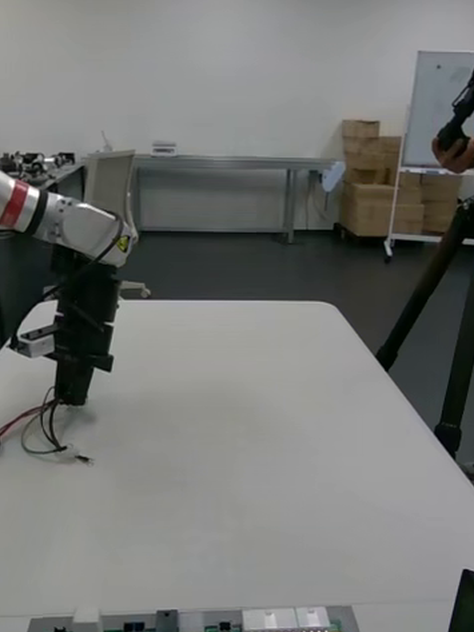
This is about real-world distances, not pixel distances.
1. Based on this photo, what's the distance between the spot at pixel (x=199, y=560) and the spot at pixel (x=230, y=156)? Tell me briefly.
Roughly 461.0cm in a straight line.
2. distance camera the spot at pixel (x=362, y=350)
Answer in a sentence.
It's about 103.4cm away.
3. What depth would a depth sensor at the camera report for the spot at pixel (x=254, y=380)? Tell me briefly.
Depth: 90.2cm.
